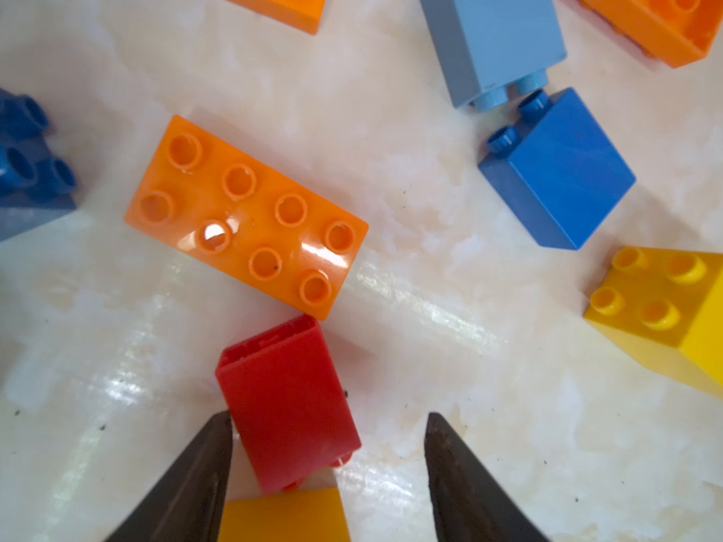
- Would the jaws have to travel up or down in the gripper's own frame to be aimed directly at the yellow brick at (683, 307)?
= up
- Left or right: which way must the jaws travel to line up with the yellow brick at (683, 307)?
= right
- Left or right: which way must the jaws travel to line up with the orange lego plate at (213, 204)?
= left
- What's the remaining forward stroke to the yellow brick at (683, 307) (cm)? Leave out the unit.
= 2.0
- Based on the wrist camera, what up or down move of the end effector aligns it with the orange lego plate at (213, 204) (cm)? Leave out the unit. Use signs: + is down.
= -5.4
